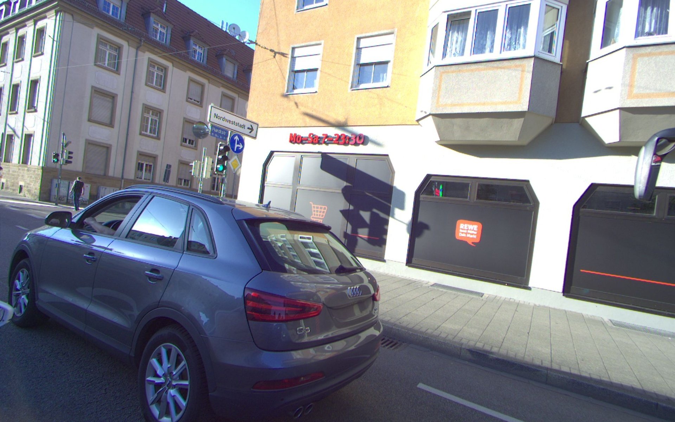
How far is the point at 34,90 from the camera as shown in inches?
898

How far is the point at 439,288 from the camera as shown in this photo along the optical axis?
27.8ft

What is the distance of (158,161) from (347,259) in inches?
1111

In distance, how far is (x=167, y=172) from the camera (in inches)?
985

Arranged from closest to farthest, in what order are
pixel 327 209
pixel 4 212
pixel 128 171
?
pixel 327 209 → pixel 4 212 → pixel 128 171

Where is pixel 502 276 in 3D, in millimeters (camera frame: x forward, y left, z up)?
(8411, -3959, -1312)

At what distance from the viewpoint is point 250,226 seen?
7.74ft

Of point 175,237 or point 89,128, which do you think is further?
point 89,128

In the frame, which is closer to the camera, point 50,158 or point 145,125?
point 50,158

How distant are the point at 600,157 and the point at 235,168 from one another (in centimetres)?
935

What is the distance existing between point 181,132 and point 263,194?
1979 centimetres

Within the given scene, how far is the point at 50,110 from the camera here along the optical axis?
69.0 feet

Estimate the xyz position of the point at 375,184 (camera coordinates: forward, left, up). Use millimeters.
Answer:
(10161, -1060, 1002)

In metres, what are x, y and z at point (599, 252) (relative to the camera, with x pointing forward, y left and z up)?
(7.53, -5.64, -0.66)

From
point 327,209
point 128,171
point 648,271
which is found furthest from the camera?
point 128,171

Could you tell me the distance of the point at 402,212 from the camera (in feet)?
31.7

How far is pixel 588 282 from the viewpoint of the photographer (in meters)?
7.59

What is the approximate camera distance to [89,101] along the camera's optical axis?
74.2 feet

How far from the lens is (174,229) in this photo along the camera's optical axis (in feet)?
10.3

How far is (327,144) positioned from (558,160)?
6.25 metres

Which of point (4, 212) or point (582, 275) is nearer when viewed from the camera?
point (582, 275)

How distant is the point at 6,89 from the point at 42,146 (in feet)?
26.3

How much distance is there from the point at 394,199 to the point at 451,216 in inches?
63.6
